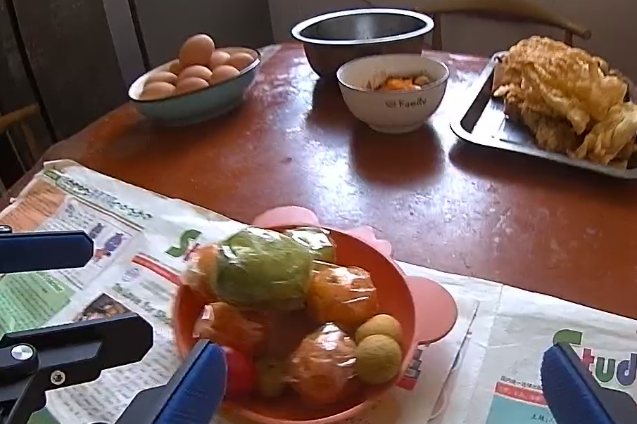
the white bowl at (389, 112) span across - 9.9 cm
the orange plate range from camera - 23.5 cm
